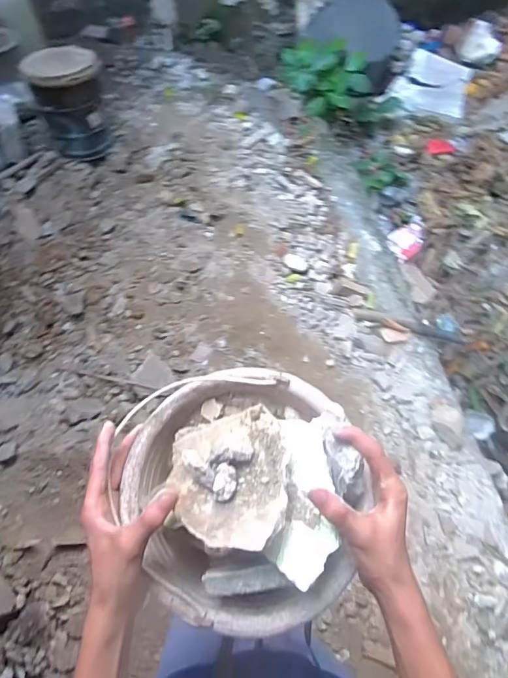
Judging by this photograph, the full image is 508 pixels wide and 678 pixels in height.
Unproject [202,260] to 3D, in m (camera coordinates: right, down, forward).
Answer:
(-0.202, -0.308, 1.791)

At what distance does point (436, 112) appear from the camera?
237.4 centimetres

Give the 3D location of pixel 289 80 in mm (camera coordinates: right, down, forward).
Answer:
(177, -1290, 2262)

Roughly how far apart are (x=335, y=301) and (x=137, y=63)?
164.5 centimetres

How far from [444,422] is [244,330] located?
0.774 meters

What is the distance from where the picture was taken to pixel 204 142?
2.065 m

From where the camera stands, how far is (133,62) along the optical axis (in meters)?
2.304

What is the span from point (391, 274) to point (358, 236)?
213 millimetres

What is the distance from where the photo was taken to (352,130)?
7.851 ft

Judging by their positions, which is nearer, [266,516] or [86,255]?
[266,516]

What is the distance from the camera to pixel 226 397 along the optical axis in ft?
1.672

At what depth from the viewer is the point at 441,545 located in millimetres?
1419

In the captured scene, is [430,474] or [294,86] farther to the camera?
[294,86]

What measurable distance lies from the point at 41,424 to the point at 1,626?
1.799 feet

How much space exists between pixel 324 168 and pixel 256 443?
1.819 meters

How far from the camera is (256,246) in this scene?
181.5 centimetres

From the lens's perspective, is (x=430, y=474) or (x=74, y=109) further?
(x=74, y=109)

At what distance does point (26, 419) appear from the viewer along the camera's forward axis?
144.1 centimetres

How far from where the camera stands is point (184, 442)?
424 millimetres

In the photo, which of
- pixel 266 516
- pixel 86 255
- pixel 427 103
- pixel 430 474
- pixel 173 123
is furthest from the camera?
pixel 427 103

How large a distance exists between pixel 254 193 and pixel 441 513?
1.407 metres

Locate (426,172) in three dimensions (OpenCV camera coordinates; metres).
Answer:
(0.859, -0.827, 2.258)

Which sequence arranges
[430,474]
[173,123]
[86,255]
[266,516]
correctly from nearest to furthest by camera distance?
1. [266,516]
2. [430,474]
3. [86,255]
4. [173,123]
